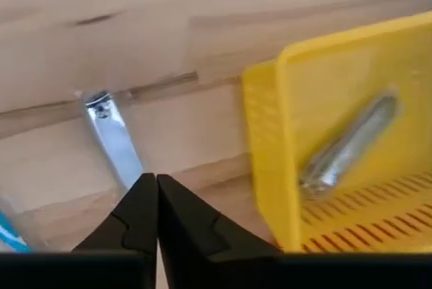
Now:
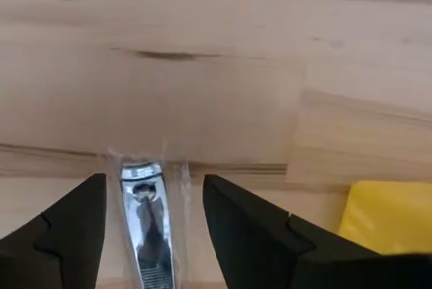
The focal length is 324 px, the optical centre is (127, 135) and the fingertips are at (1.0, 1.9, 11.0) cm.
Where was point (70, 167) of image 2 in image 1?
[50, 116]
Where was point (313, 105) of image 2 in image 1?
[200, 27]
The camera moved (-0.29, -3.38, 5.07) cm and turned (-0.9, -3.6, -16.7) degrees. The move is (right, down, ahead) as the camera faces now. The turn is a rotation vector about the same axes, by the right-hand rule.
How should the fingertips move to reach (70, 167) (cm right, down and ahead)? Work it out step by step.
Match in image 1: (50, 116)
Lens distortion: small
With the camera's turn undone = (50, 116) rotated by (0.9, 3.6, 16.7) degrees = (80, 93)
Disparity in y = 93 − 167 = -74 px
Pixels from centre = 93 − 135 = -42 px
Depth = (focal length × move down − pixels from centre × move ahead) / disparity = (324 × (-3.38) − (-42) × 5.07) / (-74) = (-1095.12 − (-212.94)) / (-74) = -882.18 / (-74) = 11.9 cm
Right of the camera = (x − centre x) × depth / focal length = (70 − 127) × 11.9 / 324 = -2.1 cm
Down from the camera = (y − centre y) × depth / focal length = (167 − 135) × 11.9 / 324 = 1.2 cm
From the fingertips = (right, down, depth) − fingertips = (-2.1, 1.2, 11.9) − (1.0, 1.9, 11.0) = (-3.1, -0.7, 0.9) cm
Between the fingers? maybe
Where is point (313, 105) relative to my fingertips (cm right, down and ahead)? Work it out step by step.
Match in image 1: (200, 27)
Lens distortion: small
With the camera's turn undone = (200, 27) rotated by (0.9, 3.6, 16.7) degrees = (251, 48)
Disparity in x = 251 − 313 = -62 px
Pixels from centre = 251 − 127 = 124 px
Depth = (focal length × move right − pixels from centre × move ahead) / disparity = (324 × (-0.29) − 124 × 5.07) / (-62) = (-93.96 − 628.68) / (-62) = -722.64 / (-62) = 11.7 cm
Right of the camera = (x − centre x) × depth / focal length = (313 − 127) × 11.7 / 324 = 6.7 cm
Down from the camera = (y − centre y) × depth / focal length = (105 − 135) × 11.7 / 324 = -1.1 cm
From the fingertips = (right, down, depth) − fingertips = (6.7, -1.1, 11.7) − (1.0, 1.9, 11.0) = (5.7, -3.0, 0.7) cm
Between the fingers? no
